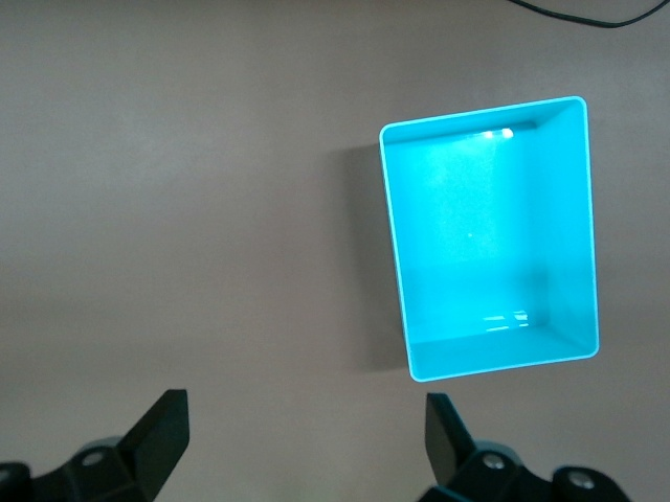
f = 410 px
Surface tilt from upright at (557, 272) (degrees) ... 19
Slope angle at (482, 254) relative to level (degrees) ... 0
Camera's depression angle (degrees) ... 82
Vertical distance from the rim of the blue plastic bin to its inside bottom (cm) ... 10.0
